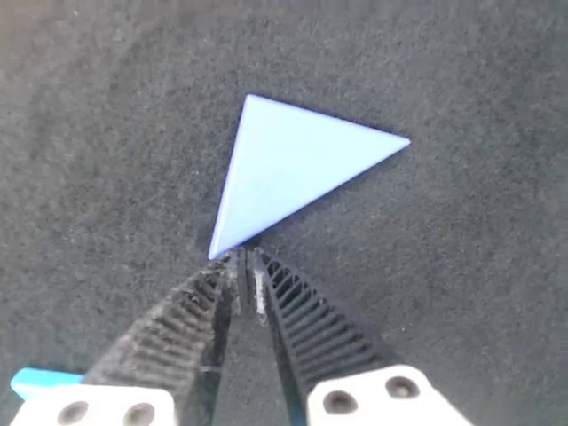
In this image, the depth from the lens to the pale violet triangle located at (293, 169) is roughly 0.116 metres.
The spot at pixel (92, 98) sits 0.111 metres from the camera.
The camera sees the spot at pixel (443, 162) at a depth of 0.129 metres.
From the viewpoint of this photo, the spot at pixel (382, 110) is 0.122 metres away.
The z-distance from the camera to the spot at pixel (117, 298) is 0.127 metres.
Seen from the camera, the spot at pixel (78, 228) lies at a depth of 0.120 metres.
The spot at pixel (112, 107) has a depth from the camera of 0.113 metres.
